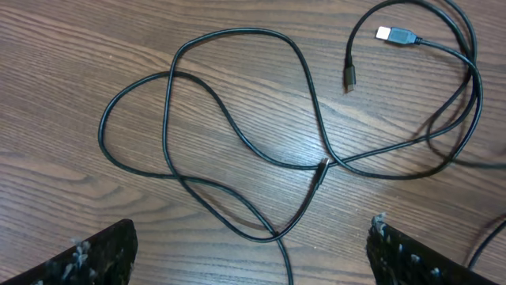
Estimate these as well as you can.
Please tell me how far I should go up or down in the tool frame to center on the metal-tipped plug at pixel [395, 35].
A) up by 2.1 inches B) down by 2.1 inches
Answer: A) up by 2.1 inches
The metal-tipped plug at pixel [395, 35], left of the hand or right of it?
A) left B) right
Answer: B) right
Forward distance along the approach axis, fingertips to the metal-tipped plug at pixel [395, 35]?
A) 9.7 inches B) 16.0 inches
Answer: A) 9.7 inches
